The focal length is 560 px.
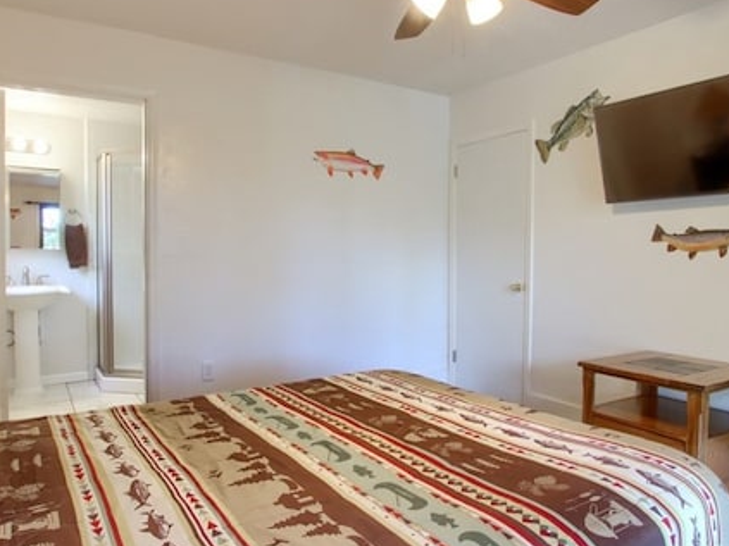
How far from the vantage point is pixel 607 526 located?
109 cm

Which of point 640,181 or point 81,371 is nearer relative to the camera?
point 640,181

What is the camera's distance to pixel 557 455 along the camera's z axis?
1399 millimetres

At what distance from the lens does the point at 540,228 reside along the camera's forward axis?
147 inches

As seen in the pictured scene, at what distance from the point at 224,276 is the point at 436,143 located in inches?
78.3

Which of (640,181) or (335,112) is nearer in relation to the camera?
(640,181)

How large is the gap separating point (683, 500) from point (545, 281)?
8.39ft

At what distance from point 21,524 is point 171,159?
262 centimetres

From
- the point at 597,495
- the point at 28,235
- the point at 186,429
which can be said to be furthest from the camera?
the point at 28,235

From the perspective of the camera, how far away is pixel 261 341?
145 inches

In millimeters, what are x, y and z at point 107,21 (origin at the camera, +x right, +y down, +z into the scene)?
(-1389, -1363, 3117)

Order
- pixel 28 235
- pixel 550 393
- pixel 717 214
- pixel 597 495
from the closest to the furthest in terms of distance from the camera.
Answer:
1. pixel 597 495
2. pixel 717 214
3. pixel 550 393
4. pixel 28 235

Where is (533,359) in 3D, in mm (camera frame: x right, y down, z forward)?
(1158, 591, 3775)

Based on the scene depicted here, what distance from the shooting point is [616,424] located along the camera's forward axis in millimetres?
2599

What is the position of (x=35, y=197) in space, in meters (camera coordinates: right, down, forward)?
(-2.78, -0.64, 4.85)

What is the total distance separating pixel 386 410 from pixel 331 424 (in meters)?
0.23

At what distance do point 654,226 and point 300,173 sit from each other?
221 cm

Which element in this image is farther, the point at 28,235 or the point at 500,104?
the point at 28,235

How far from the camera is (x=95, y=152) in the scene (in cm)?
497

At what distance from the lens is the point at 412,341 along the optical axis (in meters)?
4.30

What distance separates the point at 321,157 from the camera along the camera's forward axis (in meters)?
3.90

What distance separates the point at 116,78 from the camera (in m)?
3.23

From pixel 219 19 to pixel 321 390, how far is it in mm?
2108
